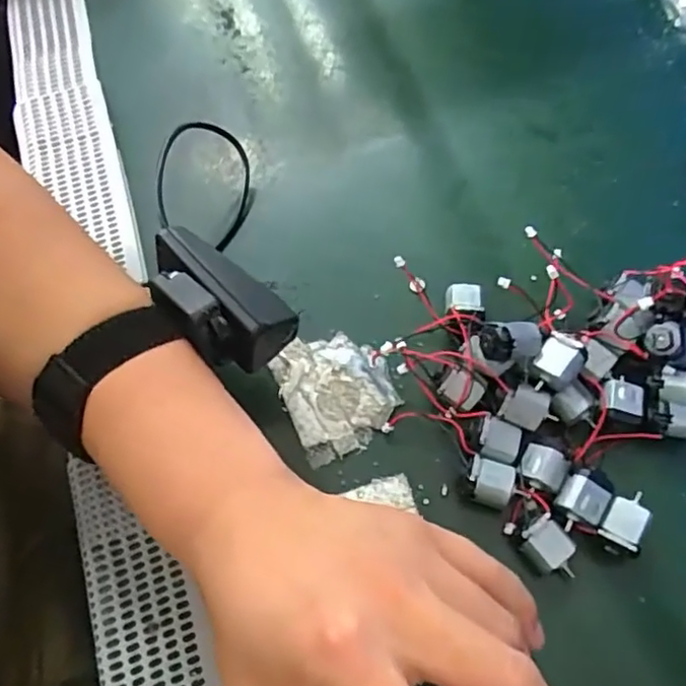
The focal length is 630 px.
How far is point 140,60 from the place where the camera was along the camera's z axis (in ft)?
1.438

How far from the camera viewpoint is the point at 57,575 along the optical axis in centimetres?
29.9

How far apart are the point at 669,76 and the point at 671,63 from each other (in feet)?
0.039

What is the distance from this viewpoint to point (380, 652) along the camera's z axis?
0.552 ft

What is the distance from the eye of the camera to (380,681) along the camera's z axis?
0.163 meters

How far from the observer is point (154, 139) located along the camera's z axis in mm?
408

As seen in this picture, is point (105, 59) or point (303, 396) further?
point (105, 59)

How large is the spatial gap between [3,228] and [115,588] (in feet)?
0.527

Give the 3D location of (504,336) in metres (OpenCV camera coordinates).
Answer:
(0.070, -0.003, 0.272)

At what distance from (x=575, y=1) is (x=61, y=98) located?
34.5 centimetres

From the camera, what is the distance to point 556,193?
1.160ft

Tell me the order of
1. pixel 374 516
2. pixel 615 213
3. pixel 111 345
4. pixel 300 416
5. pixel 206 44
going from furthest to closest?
pixel 206 44 → pixel 615 213 → pixel 300 416 → pixel 111 345 → pixel 374 516

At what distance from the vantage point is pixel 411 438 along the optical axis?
29.7cm

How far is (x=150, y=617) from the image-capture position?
0.271 m

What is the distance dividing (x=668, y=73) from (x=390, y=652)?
36.3cm

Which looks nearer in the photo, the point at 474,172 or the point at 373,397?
the point at 373,397

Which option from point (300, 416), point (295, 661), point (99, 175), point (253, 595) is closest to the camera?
point (295, 661)

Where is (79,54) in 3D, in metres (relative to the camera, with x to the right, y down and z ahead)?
(-0.180, -0.197, 0.429)

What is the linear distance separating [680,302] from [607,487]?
88mm

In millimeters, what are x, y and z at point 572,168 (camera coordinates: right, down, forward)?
(129, -98, 353)

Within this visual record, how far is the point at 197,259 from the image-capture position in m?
0.277

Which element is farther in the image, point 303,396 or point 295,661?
point 303,396

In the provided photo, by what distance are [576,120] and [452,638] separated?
0.300 m
